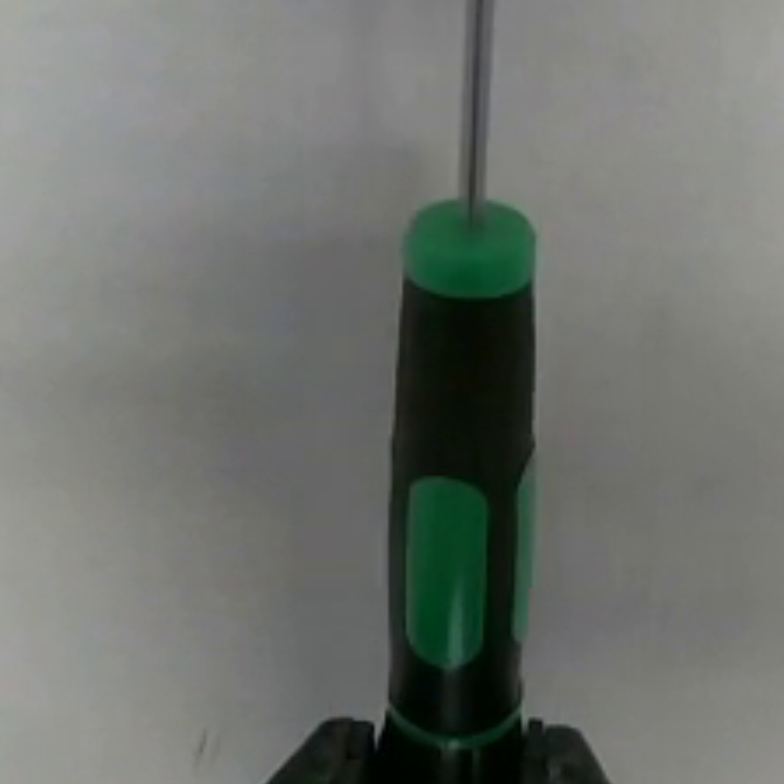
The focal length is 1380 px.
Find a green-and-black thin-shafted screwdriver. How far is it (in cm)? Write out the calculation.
Location: (460, 502)
Edge pixels: (396, 379), (532, 383)
Span in the image = √((532 - 396)² + (383 - 379)²) = 136 px
Physical span ≈ 1.2 cm
Distance from the camera = focal length · physical span / span in the image = 1380 · 1.2 / 136 = 12.2 cm
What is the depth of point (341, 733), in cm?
14.0
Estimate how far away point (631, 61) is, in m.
0.12
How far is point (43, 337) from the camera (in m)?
0.14
